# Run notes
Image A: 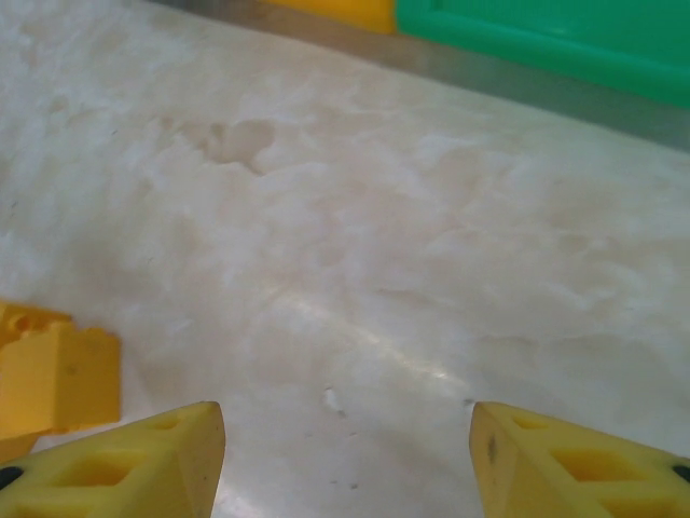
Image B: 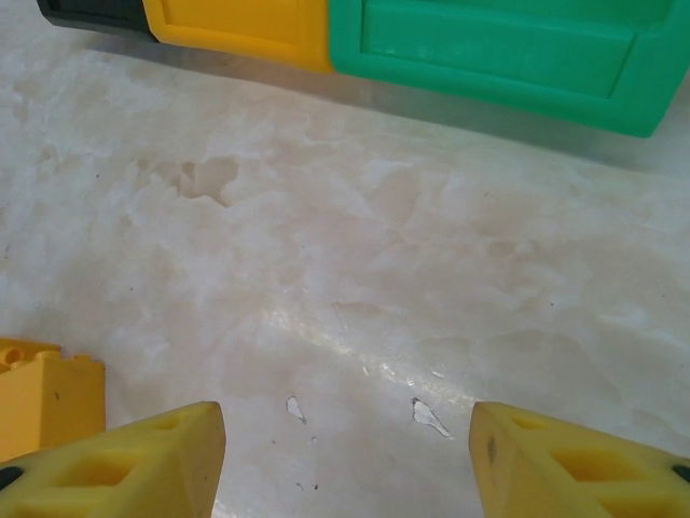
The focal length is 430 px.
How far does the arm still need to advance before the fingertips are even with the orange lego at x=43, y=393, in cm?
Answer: 7.0 cm
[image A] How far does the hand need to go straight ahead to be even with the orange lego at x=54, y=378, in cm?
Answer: 6.0 cm
